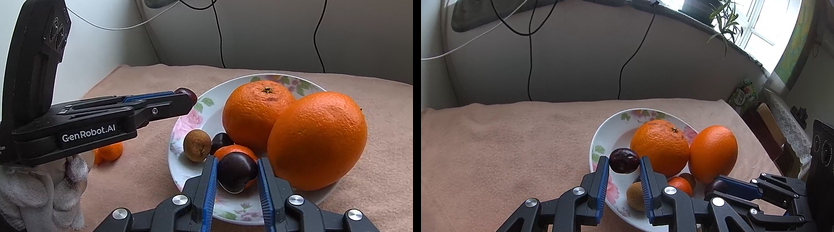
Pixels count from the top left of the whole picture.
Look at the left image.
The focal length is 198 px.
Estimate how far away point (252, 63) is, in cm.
47.3
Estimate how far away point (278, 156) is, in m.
0.129
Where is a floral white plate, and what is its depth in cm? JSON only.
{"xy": [176, 134], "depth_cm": 20.3}
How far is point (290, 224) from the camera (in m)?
0.068
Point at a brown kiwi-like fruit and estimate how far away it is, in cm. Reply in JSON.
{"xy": [196, 146], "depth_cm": 17.5}
